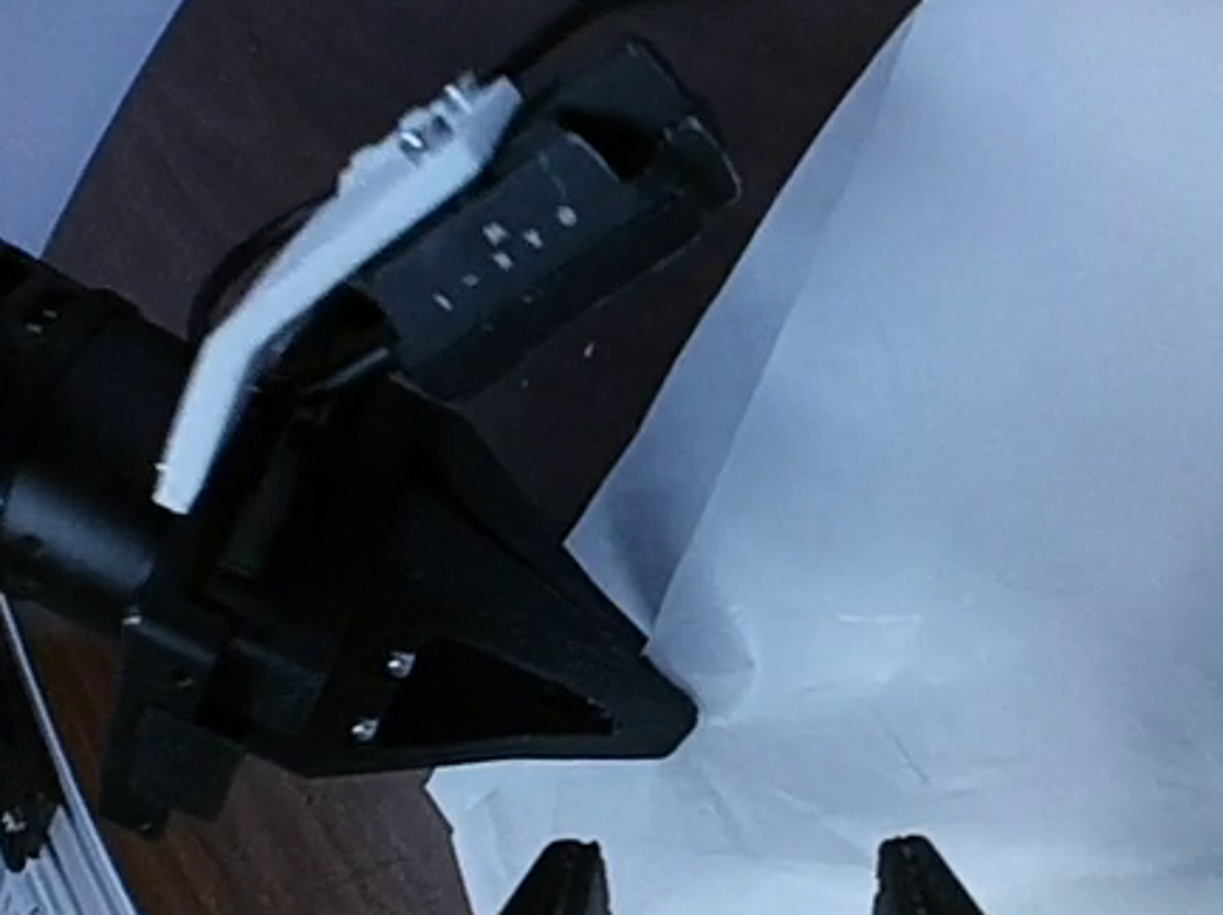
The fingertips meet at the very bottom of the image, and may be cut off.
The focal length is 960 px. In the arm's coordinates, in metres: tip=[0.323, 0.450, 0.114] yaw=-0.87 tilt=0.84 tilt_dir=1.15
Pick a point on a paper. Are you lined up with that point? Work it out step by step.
Paper: at (1145, 543)
Where the gripper would land if lowered vertically: (956, 782)
Error right in the image ~ 0.040 m
Error up in the image ~ 0.045 m
Image right, in the arm's axes = (cos(yaw), sin(yaw)) = (cos(-0.87), sin(-0.87)) = (0.645, -0.764)
Image up, in the arm's axes = (-sin(yaw), cos(yaw)) = (0.764, 0.645)
Move = error right * image right + error up * image up = 0.040 * (0.645, -0.764) + 0.045 * (0.764, 0.645) = (0.060, -0.002) m
New position = tip + move = (0.323, 0.450) + (0.060, -0.002) = (0.383, 0.448) m
Distance to move = sqrt(0.060**2 + (-0.002)**2) = 0.060 m
Lined up (within 0.02 m)? 0.060 >= 0.02, so no
